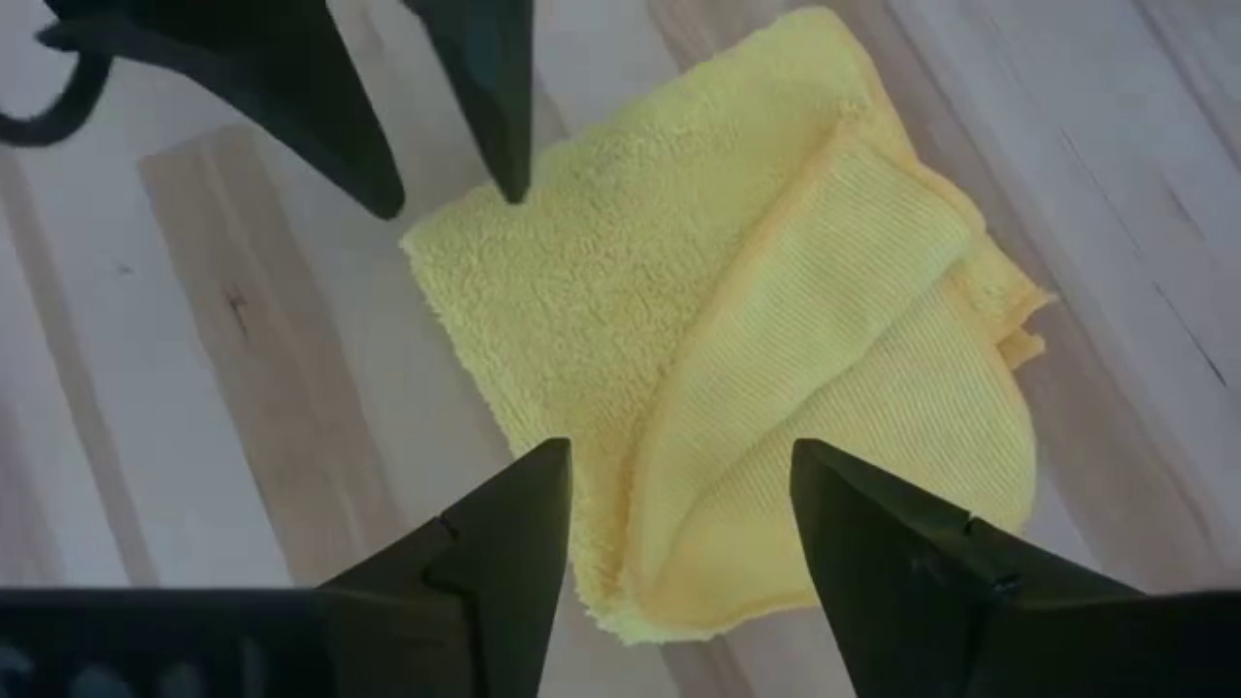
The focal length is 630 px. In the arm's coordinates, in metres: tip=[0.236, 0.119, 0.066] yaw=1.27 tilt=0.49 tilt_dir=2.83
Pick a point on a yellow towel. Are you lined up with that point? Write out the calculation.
Yellow towel: pixel (743, 289)
Going straight down, the gripper lands at: (661, 451)
Error right in the image ~ 0.023 m
Error up in the image ~ 0.046 m
Image right, in the arm's axes = (cos(yaw), sin(yaw)) = (cos(1.27), sin(1.27)) = (0.296, 0.955)
Image up, in the arm's axes = (-sin(yaw), cos(yaw)) = (-0.955, 0.296)
Move = error right * image right + error up * image up = 0.023 * (0.296, 0.955) + 0.046 * (-0.955, 0.296) = (-0.037, 0.036) m
New position = tip + move = (0.236, 0.119) + (-0.037, 0.036) = (0.199, 0.155) m
Length of the move = sqrt((-0.037)**2 + 0.036**2) = 0.052 m
Lined up (within 0.02 m)? 0.052 >= 0.02, so no
